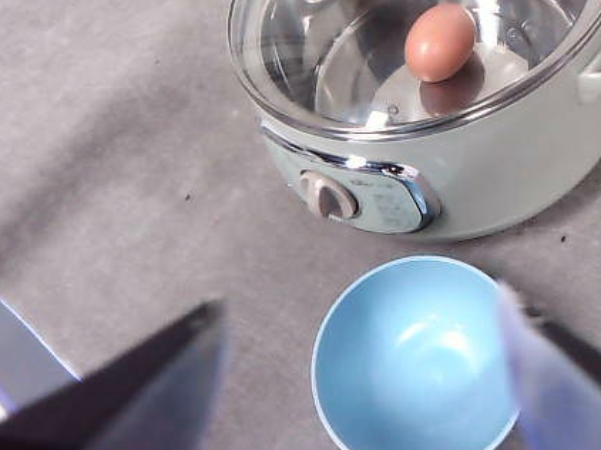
left or right for the brown egg at (443, 42)
Use a full sentence.
Answer:
Relative to the gripper, the brown egg at (443, 42) is on the right.
In the wrist camera, up or down from the end effector centerline, how far is the brown egg at (443, 42)? In centimeters, please. Use a full sentence.
Answer:
Seen from the wrist camera, the brown egg at (443, 42) sits off the gripper axis vertically, at 1.0 centimeters up.
How far is the brown egg at (443, 42) from where the picture was taken? In centimeters, please. Use a full sentence.
Answer:
Seen from the camera, the brown egg at (443, 42) lies at a depth of 41.8 centimeters.
